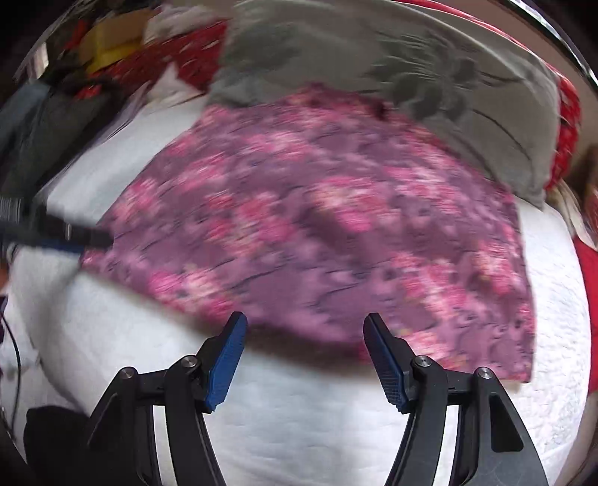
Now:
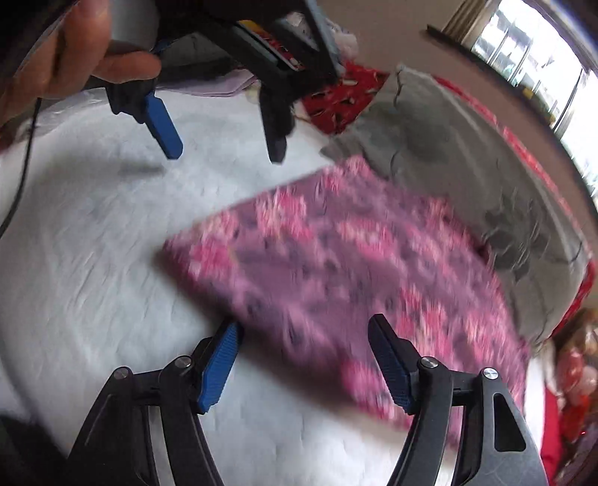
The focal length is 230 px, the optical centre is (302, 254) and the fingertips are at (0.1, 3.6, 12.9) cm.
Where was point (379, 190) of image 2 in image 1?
[231, 122]
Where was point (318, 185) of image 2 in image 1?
[164, 160]
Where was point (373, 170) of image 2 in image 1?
[233, 106]
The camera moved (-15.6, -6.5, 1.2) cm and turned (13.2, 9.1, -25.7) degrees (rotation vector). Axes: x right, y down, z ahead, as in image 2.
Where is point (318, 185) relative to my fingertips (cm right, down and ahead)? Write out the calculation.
Same point in image 1: (164, 160)
Lens distortion: too large to triangulate
Depth: about 20.7 cm
Right of the camera: about 1.5 cm
Down from the camera: about -6.4 cm
From the fingertips = (right, down, depth) - fingertips = (1.5, -6.4, 20.7) - (0.1, 3.6, 12.9) = (1.4, -10.0, 7.8) cm
Between the fingers? no
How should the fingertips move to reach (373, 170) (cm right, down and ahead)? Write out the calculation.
Same point in image 1: (233, 106)
Lens distortion: noticeable, but triangulation still works here
Without the rotation = (233, 106) rotated by (-13.2, -9.1, 25.7) degrees = (259, 146)
Shift in x = 259 - 373 = -114 px
Pixels from centre = 259 - 302 = -43 px
Depth = (focal length * move right - pixels from centre * move ahead) / shift = (230 * (-15.6) - (-43) * 1.2) / (-114) = (-3588 - (-51.6)) / (-114) = -3536.4 / (-114) = 31.0 cm
Right of the camera: about 10.5 cm
Down from the camera: about -12.4 cm
From the fingertips = (right, down, depth) - fingertips = (10.5, -12.4, 31.0) - (0.1, 3.6, 12.9) = (10.4, -16.0, 18.1) cm
Between the fingers? no
